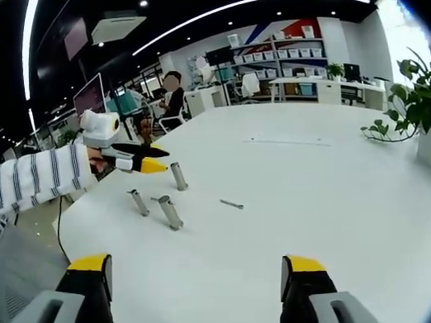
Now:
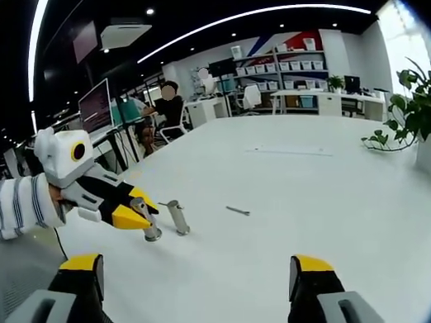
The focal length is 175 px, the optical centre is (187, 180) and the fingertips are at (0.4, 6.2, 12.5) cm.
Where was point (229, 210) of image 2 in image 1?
[223, 203]
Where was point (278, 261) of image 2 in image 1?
[271, 258]
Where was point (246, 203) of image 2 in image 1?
[240, 195]
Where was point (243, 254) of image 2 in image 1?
[235, 249]
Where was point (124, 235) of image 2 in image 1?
[120, 230]
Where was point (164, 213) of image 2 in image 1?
[156, 208]
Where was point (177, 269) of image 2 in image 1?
[171, 264]
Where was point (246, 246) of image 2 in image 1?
[239, 241]
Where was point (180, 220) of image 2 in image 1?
[173, 215]
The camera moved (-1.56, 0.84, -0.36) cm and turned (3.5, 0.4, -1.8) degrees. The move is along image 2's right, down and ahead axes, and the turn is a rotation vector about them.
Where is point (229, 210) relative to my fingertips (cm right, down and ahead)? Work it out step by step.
Match in image 1: (223, 203)
Lens distortion: small
Without the rotation = (223, 203) rotated by (-3.5, -0.4, 1.8) degrees = (221, 215)
Shift in x = 221 - 229 = -8 px, too small to triangulate
Depth: about 32.4 cm
Right of the camera: about 8.0 cm
Down from the camera: about 5.6 cm
Offset = (right, down, depth) - fingertips = (8.0, 5.6, 32.4) - (0.4, 6.2, 12.5) = (7.6, -0.6, 19.9) cm
Between the fingers? no
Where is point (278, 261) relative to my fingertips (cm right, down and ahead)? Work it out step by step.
Match in image 1: (271, 258)
Lens distortion: too large to triangulate
Depth: about 19.6 cm
Right of the camera: about 12.3 cm
Down from the camera: about 11.0 cm
Offset = (right, down, depth) - fingertips = (12.3, 11.0, 19.6) - (0.4, 6.2, 12.5) = (11.9, 4.8, 7.1) cm
Between the fingers? no
